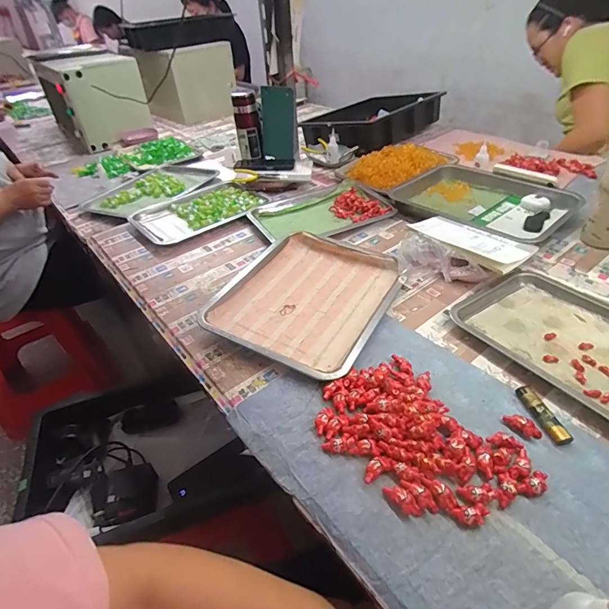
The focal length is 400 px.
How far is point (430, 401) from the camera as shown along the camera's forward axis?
0.498 meters

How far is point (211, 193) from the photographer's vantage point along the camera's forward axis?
40.47 inches

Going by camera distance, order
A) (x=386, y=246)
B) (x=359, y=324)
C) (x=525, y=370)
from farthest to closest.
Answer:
(x=386, y=246) → (x=359, y=324) → (x=525, y=370)

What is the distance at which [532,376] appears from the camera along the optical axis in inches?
20.95

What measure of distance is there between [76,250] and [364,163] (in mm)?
930

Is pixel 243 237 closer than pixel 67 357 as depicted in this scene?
Yes

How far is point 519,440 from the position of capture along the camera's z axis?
45.8 cm

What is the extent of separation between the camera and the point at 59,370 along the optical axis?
1.665m

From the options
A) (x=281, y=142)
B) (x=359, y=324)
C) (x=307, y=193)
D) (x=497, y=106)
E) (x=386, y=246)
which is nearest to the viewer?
(x=359, y=324)

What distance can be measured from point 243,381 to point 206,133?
144.6 cm

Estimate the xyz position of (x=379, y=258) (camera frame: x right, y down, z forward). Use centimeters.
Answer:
(13.7, -8.6, 73.5)

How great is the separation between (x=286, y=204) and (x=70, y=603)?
0.846 m

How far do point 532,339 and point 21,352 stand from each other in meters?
1.835

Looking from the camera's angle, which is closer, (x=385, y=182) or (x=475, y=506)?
(x=475, y=506)

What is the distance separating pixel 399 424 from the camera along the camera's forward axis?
0.468m

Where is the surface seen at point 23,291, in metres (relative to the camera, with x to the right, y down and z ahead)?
(-0.811, -0.038, 1.152)

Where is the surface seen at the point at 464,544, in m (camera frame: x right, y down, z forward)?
(0.154, 0.230, 0.383)

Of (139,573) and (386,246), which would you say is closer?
(139,573)

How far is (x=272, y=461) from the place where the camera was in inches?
18.31

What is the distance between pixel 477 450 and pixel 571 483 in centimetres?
9.5

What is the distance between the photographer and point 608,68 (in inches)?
43.01

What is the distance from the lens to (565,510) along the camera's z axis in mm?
401

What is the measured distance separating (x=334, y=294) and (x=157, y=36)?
5.379ft
